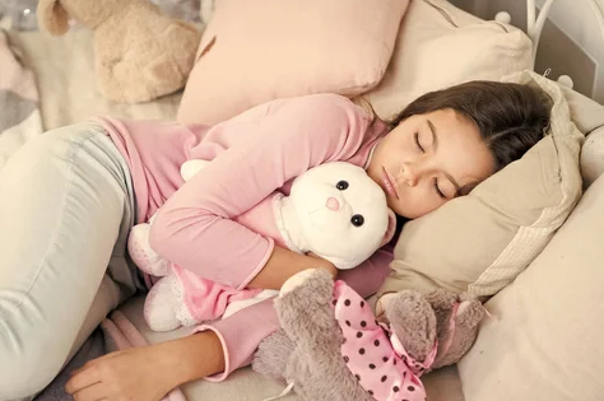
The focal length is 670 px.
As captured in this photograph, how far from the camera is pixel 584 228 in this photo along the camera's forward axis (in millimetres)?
935

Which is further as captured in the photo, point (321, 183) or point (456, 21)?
point (456, 21)

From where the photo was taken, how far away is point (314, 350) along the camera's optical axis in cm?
94

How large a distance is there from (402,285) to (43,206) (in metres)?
0.59

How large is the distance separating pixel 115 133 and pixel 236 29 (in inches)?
15.3

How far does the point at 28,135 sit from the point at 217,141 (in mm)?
481

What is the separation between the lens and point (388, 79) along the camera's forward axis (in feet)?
4.51

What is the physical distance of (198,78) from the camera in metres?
1.46

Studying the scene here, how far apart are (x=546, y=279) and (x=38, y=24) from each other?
1378 millimetres

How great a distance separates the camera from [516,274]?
1.05 m

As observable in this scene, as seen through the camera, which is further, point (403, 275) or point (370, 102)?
point (370, 102)

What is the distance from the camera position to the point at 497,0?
1698 mm

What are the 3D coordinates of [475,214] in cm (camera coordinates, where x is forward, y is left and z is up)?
(105, -27, -2)

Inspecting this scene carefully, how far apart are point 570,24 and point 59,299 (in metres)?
1.13

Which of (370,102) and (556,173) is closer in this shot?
(556,173)

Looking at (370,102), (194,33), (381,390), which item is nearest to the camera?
(381,390)

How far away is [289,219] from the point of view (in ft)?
3.57

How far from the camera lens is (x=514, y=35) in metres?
1.24

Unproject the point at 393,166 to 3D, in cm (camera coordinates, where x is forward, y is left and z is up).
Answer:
(112, -15, 6)

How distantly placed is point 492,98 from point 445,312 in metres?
0.39

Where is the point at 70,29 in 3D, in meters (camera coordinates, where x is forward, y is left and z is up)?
(1.81, 0.62, 0.46)

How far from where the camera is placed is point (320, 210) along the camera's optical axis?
3.37ft

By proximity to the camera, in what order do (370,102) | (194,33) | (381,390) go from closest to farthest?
(381,390), (370,102), (194,33)
